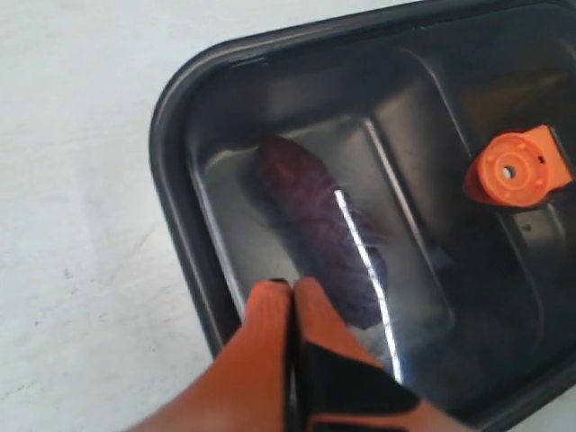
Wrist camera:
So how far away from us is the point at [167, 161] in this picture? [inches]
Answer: approximately 5.6 in
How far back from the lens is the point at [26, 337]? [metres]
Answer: approximately 0.178 m
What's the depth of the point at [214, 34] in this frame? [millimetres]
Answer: approximately 236 mm
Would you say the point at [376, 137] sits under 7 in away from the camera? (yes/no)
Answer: no
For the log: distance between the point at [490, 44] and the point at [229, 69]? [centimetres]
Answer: approximately 12.7 cm
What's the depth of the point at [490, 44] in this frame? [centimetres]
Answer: approximately 20.8 cm
